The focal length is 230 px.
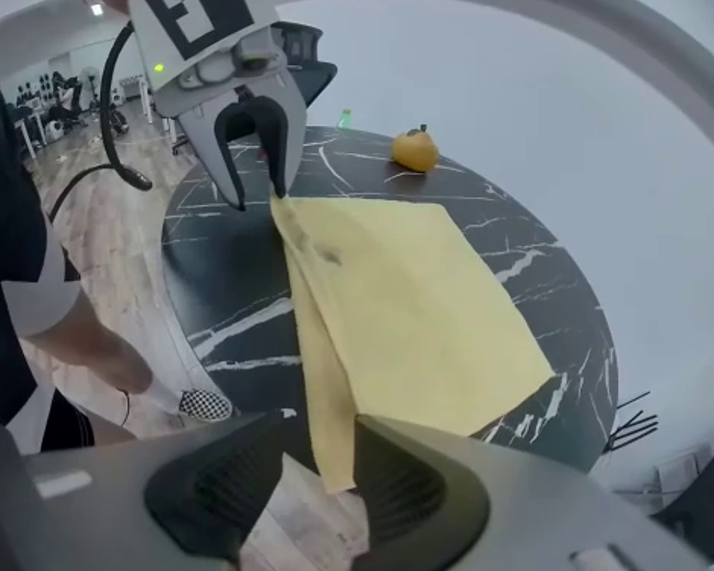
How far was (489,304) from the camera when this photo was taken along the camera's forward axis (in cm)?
23.2

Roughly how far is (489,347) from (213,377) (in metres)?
0.22

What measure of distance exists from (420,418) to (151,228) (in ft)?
5.36

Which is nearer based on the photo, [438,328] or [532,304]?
[438,328]

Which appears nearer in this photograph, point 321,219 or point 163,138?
point 321,219

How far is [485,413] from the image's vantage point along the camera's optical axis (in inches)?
5.86

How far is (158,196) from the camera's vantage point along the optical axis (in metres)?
1.25

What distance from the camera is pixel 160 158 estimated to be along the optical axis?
5.335 feet

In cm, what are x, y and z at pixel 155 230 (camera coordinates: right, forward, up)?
(-119.0, 105.1, 36.2)

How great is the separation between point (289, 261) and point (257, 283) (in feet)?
0.11

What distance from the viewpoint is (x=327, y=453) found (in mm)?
110

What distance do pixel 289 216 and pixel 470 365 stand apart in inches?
8.48

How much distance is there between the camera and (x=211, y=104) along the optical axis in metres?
0.12

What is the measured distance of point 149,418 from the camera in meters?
0.52

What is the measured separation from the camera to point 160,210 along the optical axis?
1166 mm

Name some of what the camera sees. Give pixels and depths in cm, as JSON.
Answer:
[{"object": "towel", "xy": [417, 307], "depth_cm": 19.8}]

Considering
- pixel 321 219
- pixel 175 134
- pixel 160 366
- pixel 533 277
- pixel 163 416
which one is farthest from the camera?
pixel 175 134

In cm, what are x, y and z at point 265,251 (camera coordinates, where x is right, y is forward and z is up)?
(-8.1, 19.2, 3.1)
